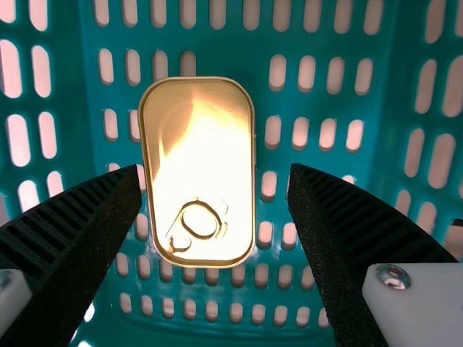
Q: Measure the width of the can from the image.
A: 5.8 cm.
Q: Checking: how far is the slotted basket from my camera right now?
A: 17.2 cm.
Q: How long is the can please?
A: 10.3 cm.
